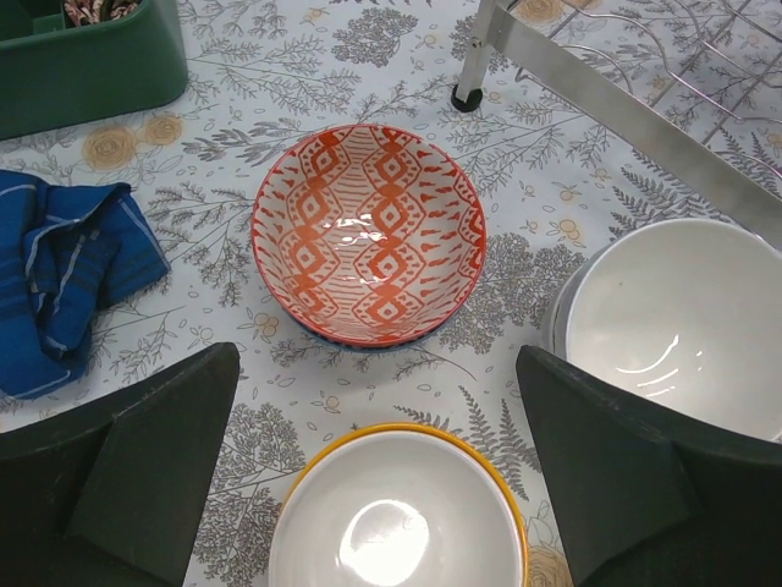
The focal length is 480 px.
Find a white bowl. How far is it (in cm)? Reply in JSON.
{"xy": [400, 506], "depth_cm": 26.2}
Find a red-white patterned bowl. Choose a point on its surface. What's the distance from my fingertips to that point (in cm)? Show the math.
Where the fingertips would meet: at (376, 356), depth ≈ 14.9 cm
Red-white patterned bowl: at (370, 226), depth ≈ 28.6 cm
Ahead = object depth - fingertip depth = 28.6 - 14.9 = 13.7 cm
Right of the fingertips ≈ -0.5 cm
Down from the fingertips ≈ -6.0 cm
Straight-line distance = sqrt(ahead^2 + right^2 + down^2) = sqrt(13.7^2 + (-0.5)^2 + (-6.0)^2) = 15.0 cm
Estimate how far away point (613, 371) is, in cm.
29.0
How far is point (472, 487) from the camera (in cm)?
23.7
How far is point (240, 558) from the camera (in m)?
0.276
